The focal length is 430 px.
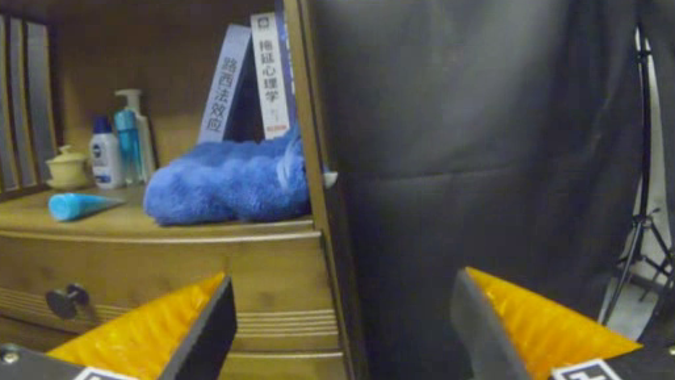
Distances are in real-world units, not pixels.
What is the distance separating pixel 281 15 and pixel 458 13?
35.6 cm

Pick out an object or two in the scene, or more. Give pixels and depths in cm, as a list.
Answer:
- dark round knob (68, 301): 35.3 cm
- black cloth wall (495, 151): 73.5 cm
- small cream lidded pot (68, 166): 64.6 cm
- fluffy blue folded towel (227, 182): 36.4 cm
- shut wooden drawer (141, 283): 37.9 cm

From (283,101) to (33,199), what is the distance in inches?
17.85

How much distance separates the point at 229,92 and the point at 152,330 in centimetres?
47.5

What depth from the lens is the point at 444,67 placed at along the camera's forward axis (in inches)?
27.75

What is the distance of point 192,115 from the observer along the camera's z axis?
723 mm

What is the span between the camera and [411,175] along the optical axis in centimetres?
75.2

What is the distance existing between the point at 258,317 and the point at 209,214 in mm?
118

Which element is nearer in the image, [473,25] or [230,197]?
[230,197]

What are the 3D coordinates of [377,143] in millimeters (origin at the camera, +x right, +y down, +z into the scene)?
(70, -91, 741)

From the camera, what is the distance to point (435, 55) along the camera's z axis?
70.2 centimetres

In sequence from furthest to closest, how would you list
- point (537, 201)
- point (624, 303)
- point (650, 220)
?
1. point (624, 303)
2. point (650, 220)
3. point (537, 201)

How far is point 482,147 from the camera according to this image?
0.734 metres

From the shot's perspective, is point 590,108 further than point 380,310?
No

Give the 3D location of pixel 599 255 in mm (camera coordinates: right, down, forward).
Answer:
(606, 205, 871)

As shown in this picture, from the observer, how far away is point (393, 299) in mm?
846

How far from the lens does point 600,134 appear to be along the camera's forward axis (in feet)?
2.426

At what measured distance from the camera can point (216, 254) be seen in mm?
368
